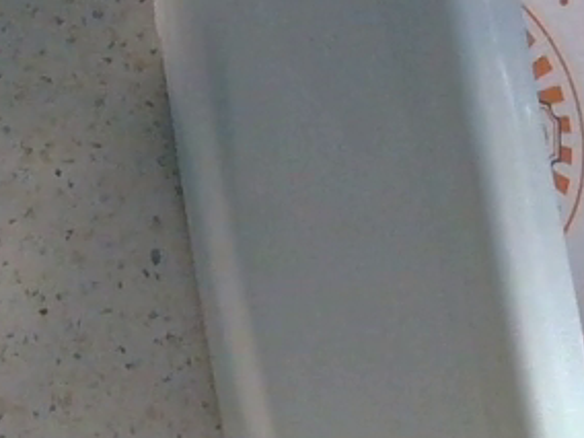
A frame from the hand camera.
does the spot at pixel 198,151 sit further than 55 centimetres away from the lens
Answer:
no
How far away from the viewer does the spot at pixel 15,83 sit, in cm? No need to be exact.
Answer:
The depth is 26 centimetres.
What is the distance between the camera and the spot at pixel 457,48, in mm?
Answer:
That's 113 millimetres.
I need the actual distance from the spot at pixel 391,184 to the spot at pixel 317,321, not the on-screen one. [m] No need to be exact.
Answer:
It comes to 0.05 metres.
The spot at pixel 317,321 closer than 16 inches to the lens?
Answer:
yes
